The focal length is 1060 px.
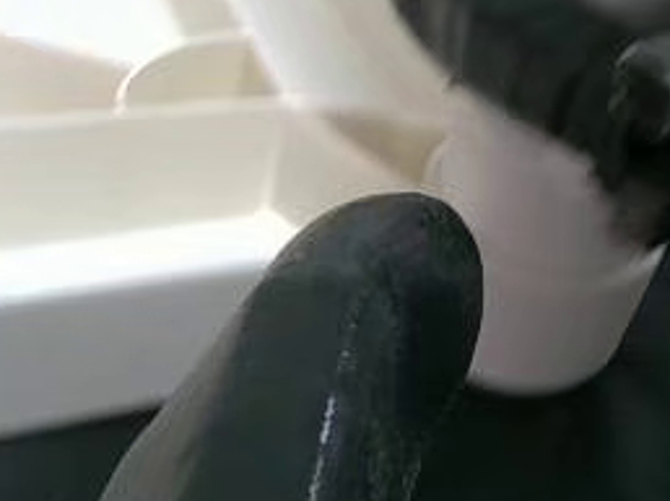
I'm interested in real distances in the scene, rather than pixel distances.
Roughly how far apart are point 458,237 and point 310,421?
3.5 cm

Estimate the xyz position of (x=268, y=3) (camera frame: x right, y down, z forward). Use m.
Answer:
(-0.019, -0.071, 0.308)

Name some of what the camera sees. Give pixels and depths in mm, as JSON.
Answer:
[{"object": "round socket", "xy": [180, 76], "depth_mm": 255}]

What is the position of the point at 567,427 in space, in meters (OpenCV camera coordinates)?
(0.048, 0.036, 0.218)

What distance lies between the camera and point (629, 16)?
6.84 inches

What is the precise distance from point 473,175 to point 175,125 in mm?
59

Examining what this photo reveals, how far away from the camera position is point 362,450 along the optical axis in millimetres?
64

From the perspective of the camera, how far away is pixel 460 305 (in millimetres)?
92

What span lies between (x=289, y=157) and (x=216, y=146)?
0.014 m

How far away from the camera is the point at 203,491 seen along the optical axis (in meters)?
0.061

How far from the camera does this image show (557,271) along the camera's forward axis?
8.06 inches

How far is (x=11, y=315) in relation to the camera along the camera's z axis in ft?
0.635

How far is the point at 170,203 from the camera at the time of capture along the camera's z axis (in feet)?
0.726

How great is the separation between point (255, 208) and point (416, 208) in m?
0.134

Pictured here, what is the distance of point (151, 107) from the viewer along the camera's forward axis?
0.222 metres
